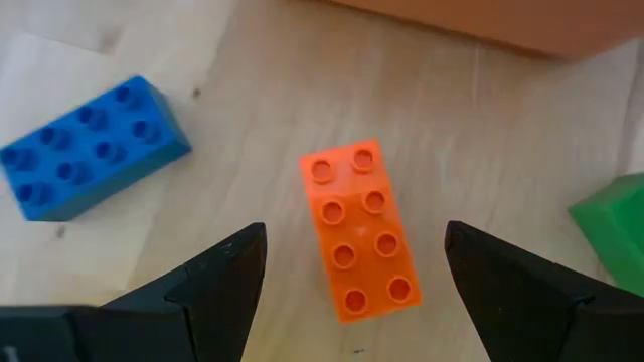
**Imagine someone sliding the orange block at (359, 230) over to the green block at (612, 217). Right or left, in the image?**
Right.

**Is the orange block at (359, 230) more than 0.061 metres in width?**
Nope.

